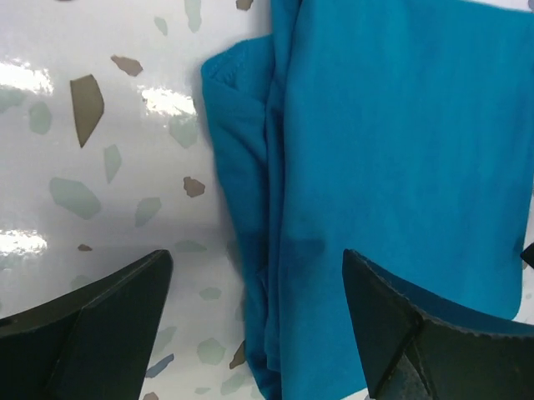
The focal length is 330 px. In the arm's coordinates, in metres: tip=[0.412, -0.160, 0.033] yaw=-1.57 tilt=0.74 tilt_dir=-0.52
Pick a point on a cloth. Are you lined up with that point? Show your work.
Cloth: at (371, 125)
Where the gripper would land if lowered vertically: (243, 246)
Gap right in the image ≈ 0.071 m
Gap up in the image ≈ 0.059 m
Image right, in the arm's axes = (cos(yaw), sin(yaw)) = (cos(-1.57), sin(-1.57)) = (0.001, -1.000)
Image up, in the arm's axes = (-sin(yaw), cos(yaw)) = (1.000, 0.001)
Move = gap right × image right + gap up × image up = 0.071 × (0.001, -1.000) + 0.059 × (1.000, 0.001) = (0.059, -0.071) m
New position = tip + move = (0.412, -0.160) + (0.059, -0.071) = (0.471, -0.231) m
Distance to move = √(0.059² + (-0.071)²) = 0.092 m
Lined up (within 0.02 m)? 0.092 ≥ 0.02, so no
